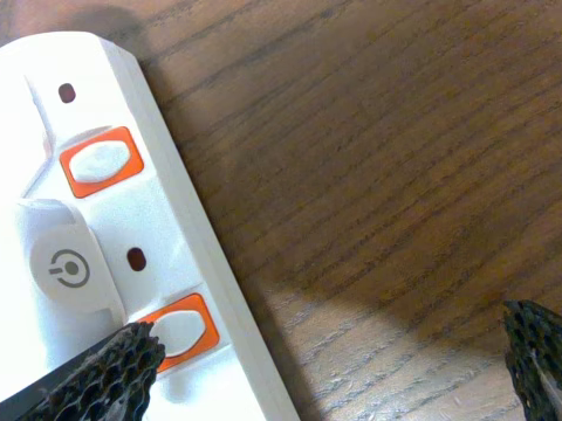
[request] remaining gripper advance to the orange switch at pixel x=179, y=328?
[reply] 0.009 metres
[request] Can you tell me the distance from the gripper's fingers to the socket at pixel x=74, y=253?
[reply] 0.062 metres
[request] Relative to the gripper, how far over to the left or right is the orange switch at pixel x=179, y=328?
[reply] 0.037 metres to the left
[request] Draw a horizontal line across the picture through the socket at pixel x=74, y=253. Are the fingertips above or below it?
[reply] below
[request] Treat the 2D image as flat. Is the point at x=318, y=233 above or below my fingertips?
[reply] above
